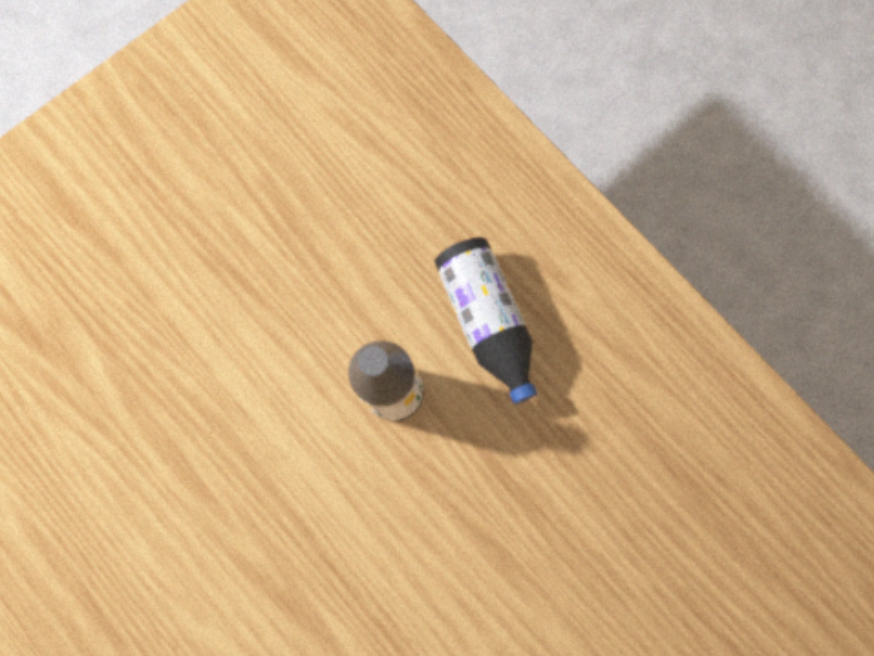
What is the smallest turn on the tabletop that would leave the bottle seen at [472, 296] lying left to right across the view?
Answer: 68°
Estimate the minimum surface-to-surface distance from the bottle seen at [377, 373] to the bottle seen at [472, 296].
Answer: 0.068 meters
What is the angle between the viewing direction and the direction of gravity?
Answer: 15°
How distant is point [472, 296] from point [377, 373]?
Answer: 0.185 meters
